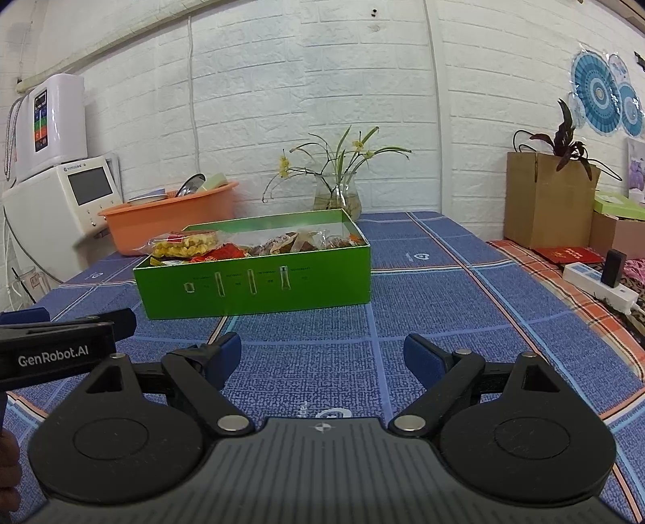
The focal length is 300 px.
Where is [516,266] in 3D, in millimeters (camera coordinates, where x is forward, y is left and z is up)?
(395, -296, -7)

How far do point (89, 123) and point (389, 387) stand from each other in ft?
3.724

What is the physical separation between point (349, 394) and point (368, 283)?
0.478 feet

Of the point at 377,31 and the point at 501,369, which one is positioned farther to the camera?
the point at 377,31

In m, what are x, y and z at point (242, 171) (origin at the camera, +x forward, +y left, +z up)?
(0.777, 0.224, 0.248)

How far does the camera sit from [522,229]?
68.6 centimetres

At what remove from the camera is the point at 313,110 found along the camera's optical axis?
0.715 meters

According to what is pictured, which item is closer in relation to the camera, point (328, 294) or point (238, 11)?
point (328, 294)

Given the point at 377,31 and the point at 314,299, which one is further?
the point at 377,31

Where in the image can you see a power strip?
(597,285)

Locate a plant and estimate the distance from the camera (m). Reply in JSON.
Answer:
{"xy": [563, 142], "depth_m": 0.558}

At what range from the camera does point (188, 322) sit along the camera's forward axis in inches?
12.94

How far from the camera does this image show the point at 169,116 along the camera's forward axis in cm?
71.9

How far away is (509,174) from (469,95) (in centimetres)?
25.3

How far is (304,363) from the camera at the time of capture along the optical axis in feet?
0.838

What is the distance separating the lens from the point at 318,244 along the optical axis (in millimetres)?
350

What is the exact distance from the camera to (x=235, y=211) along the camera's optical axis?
0.818 meters

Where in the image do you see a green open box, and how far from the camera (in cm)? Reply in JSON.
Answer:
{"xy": [258, 288], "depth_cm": 32.7}

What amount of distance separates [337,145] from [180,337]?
62.3 centimetres

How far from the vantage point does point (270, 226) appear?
0.514m
